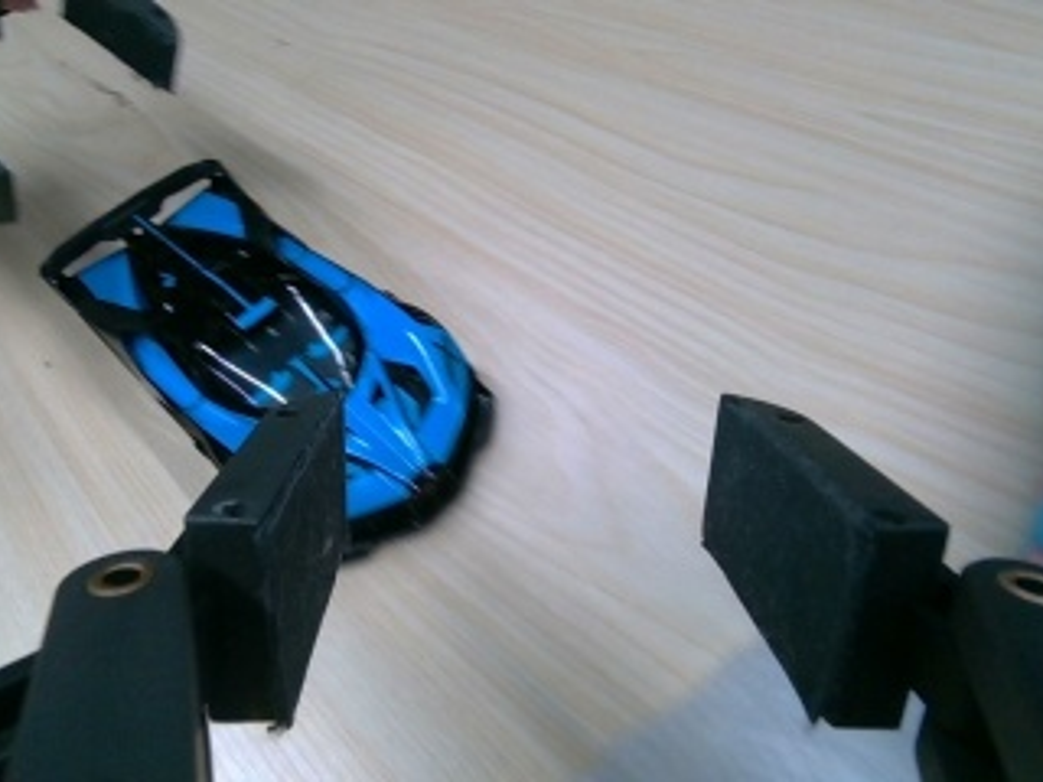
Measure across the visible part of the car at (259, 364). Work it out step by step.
Real span ≈ 6.6 cm
Endpoints: (199, 448), (333, 263)
Apparent span = √((333 - 199)² + (448 - 263)²) = 228 px
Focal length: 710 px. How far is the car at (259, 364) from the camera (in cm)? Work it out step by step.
Distance = focal length × real span / apparent span = 710 × 6.6 / 228 = 20.6 cm
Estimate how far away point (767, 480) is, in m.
0.085
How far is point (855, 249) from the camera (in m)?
0.212
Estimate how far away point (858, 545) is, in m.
0.068
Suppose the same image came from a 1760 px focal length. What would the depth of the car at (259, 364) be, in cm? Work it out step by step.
Distance = focal length × real span / apparent span = 1760 × 6.6 / 228 = 50.9 cm
